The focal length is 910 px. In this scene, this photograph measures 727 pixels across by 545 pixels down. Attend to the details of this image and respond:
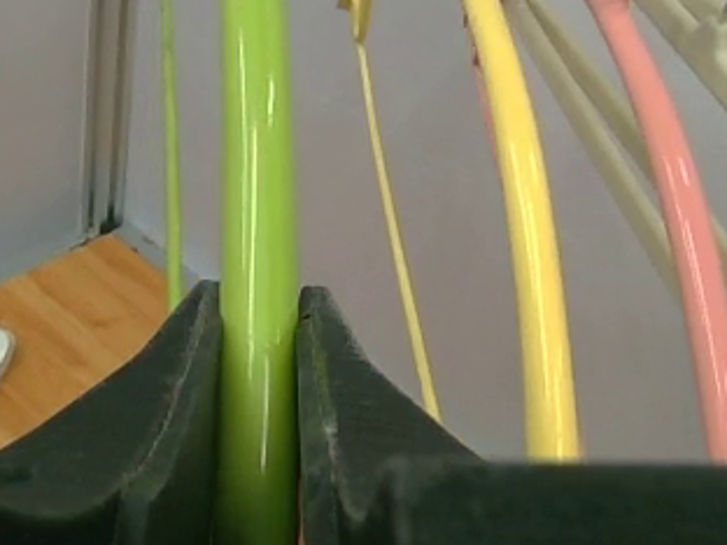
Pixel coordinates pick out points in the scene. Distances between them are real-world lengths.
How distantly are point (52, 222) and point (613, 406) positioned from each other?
55.6cm

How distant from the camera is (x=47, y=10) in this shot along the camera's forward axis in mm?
739

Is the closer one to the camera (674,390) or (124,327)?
(674,390)

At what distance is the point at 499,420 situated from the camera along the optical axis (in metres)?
0.703

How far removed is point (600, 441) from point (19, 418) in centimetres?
42.8

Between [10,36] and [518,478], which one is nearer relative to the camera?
[518,478]

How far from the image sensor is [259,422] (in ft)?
0.381

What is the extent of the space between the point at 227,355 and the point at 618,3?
0.670 ft

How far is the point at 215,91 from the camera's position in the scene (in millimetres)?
746

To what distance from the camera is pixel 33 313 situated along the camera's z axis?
77.7 centimetres

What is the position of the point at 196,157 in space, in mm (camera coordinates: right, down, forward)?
(-150, -104, 801)

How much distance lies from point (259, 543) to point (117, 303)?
73.1 cm

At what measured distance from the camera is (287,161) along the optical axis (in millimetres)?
135

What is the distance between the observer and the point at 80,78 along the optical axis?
0.810m

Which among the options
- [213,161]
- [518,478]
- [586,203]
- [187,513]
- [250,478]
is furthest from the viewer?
[213,161]

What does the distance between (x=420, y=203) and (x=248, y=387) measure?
1.827 ft

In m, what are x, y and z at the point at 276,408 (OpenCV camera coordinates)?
(-0.011, 0.017, 0.118)

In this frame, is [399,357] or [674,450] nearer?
[674,450]

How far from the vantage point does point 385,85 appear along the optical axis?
25.35 inches

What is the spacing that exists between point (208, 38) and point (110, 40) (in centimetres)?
12.4

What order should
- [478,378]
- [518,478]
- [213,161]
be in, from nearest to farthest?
[518,478] < [478,378] < [213,161]

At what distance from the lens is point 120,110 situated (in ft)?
2.747

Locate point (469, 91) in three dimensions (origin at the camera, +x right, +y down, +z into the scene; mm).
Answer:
(70, -122, 606)
